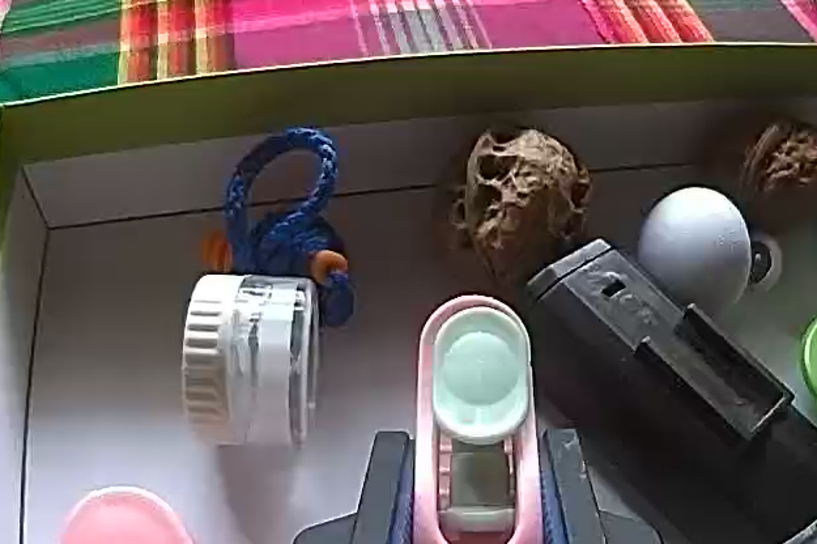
Which way, left or right, should the white jar be dragged across the image to reach the mint green lens? right
With an aperture of 4 centimeters, is the gripper too narrow for the white jar? Answer yes or no. no
Which way across the photo must the grey ball be dragged so that it reaches the white jar? Answer right or left. left
To get the grey ball onto the white jar, is the required image direction down or up? down
To put the grey ball at the mint green lens, which way in the frame must it move? Answer with up or down. down
